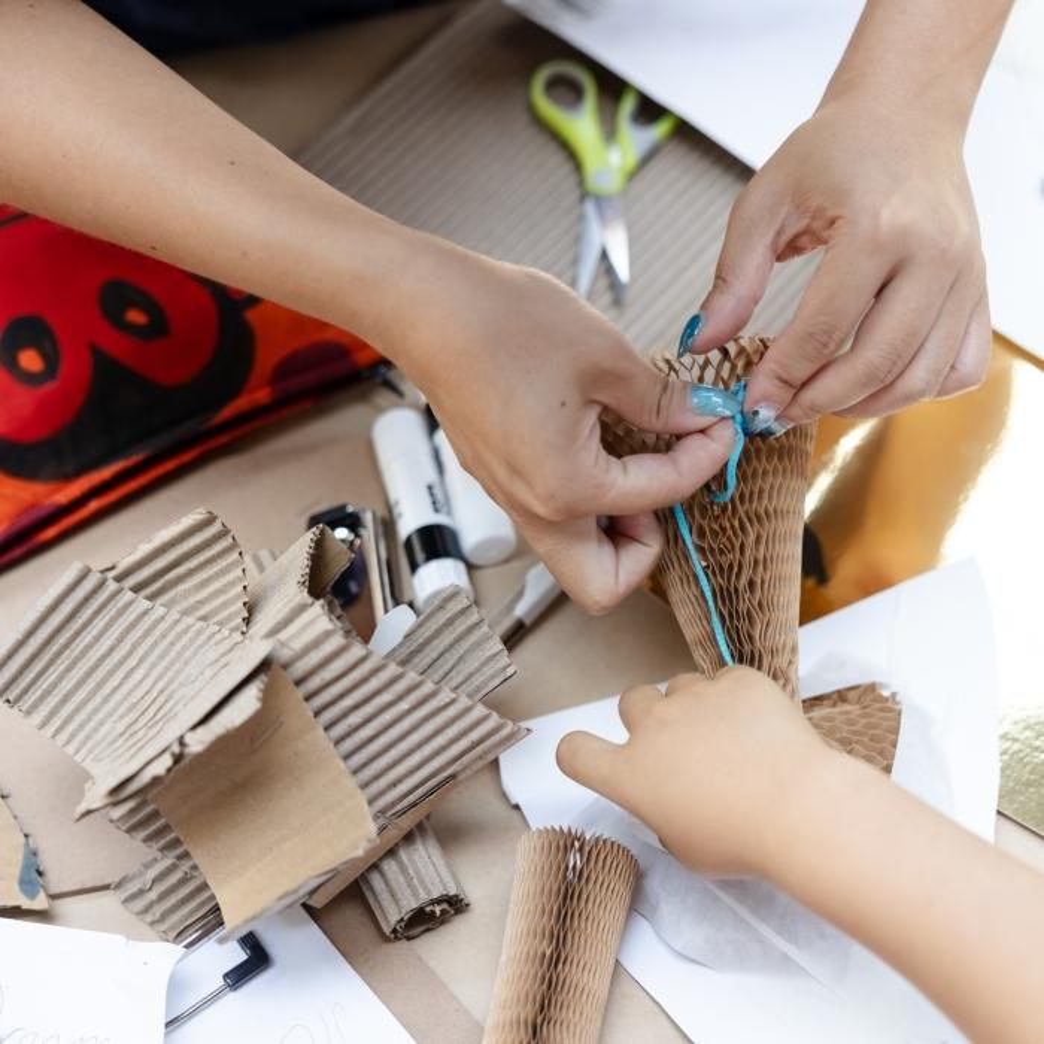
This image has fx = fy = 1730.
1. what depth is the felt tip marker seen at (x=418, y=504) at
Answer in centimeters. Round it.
85 centimeters
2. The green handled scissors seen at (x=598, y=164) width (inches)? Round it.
2 inches
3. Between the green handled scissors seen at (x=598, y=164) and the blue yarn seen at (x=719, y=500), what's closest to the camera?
the blue yarn
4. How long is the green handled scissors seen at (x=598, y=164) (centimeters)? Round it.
13 centimeters
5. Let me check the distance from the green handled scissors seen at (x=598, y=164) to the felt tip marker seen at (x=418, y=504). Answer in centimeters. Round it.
23 centimeters
